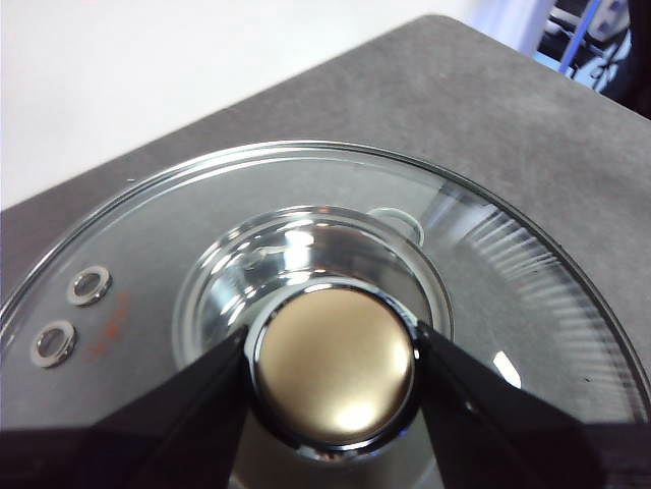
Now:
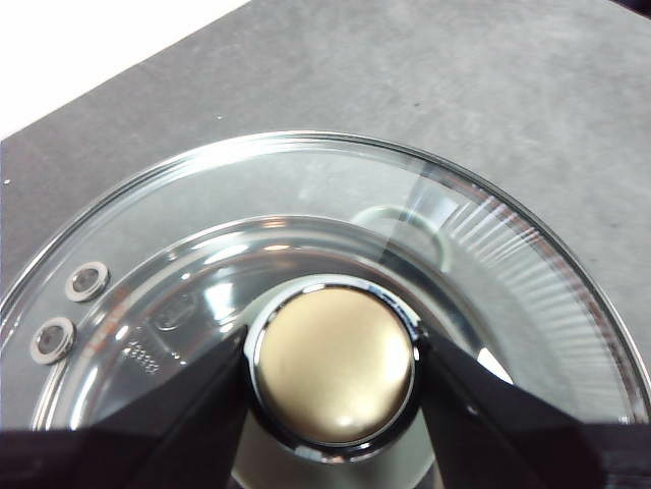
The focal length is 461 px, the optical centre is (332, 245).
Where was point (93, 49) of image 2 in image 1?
[197, 96]
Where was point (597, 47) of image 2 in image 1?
[569, 119]
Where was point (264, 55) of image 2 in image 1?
[316, 108]
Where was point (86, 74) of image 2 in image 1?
[190, 113]
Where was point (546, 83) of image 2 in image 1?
[525, 143]
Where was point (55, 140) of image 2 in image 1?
[166, 155]
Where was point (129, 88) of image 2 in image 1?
[218, 124]
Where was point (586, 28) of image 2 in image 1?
[563, 104]
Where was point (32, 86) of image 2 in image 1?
[155, 117]
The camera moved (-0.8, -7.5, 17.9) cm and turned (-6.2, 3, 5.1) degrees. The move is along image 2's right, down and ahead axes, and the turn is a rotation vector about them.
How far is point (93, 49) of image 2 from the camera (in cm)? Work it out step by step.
Same point in image 1: (197, 96)
Lens distortion: small
With the camera's turn undone = (197, 96) rotated by (6.2, -3, -5.1) degrees = (148, 50)
Disparity in x = 148 - 93 = 55 px
Pixels from centre = 148 - 332 = -184 px
Depth = (focal length * move right - pixels from centre * move ahead) / disparity = (461 * (-0.8) - (-184) * 17.9) / 55 = (-368.8 - (-3293.6)) / 55 = 2924.8 / 55 = 53.2 cm
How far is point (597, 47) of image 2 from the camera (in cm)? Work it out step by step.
Same point in image 1: (569, 119)
Lens distortion: small
With the camera's turn undone = (569, 119) rotated by (6.2, -3, -5.1) degrees = (533, 47)
Disparity in x = 533 - 597 = -64 px
Pixels from centre = 533 - 332 = 201 px
Depth = (focal length * move right - pixels from centre * move ahead) / disparity = (461 * (-0.8) - 201 * 17.9) / (-64) = (-368.8 - 3597.9) / (-64) = -3966.7 / (-64) = 62.0 cm
